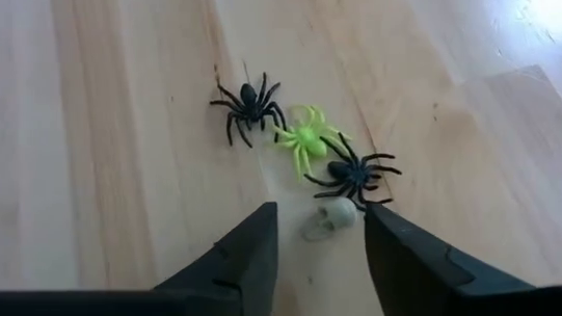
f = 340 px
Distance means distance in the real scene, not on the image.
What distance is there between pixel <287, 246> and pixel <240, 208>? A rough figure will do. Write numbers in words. two centimetres
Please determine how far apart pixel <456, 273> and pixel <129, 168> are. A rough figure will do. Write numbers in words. twelve centimetres
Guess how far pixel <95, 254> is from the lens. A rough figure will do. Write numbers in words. twelve centimetres
